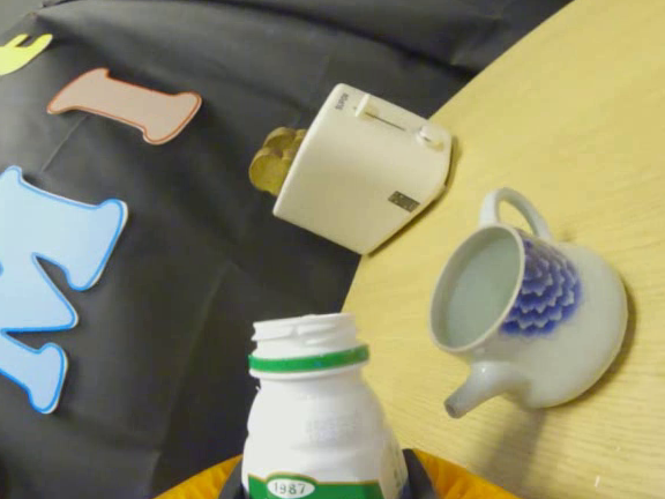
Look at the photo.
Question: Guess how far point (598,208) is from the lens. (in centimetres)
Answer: Approximately 16.1 cm.

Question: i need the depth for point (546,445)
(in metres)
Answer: 0.122 m from the camera.

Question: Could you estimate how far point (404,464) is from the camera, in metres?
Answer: 0.108 m or so.

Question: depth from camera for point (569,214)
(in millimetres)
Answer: Roughly 183 mm from the viewpoint.

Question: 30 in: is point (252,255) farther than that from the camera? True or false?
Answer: false

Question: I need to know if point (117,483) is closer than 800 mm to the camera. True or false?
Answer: true

